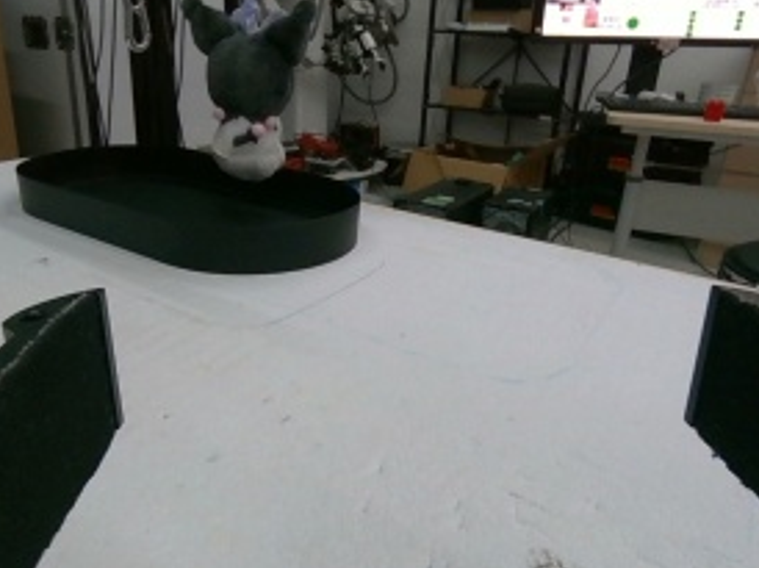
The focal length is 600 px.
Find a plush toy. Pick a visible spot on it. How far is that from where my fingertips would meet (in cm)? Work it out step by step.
Where the fingertips would meet: pixel (385, 322), depth ~ 11.2 cm
Plush toy: pixel (253, 59), depth ~ 41.1 cm
Ahead = object depth - fingertip depth = 41.1 - 11.2 = 29.9 cm
Right of the fingertips ~ -6.6 cm
Down from the fingertips ~ -16.2 cm
Distance = sqrt(ahead**2 + right**2 + down**2) = sqrt(29.9**2 + (-6.6)**2 + (-16.2)**2) = 34.6 cm
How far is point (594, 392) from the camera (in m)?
0.250
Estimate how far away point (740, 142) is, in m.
1.205
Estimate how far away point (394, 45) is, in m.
3.226
